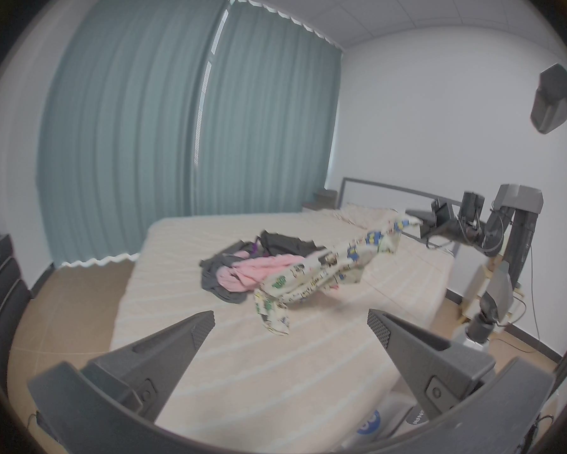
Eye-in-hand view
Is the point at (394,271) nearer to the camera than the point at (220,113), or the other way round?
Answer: The point at (394,271)
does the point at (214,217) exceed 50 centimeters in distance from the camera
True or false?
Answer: True
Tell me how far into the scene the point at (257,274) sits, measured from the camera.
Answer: About 50 centimeters
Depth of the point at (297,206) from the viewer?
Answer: About 214 centimeters
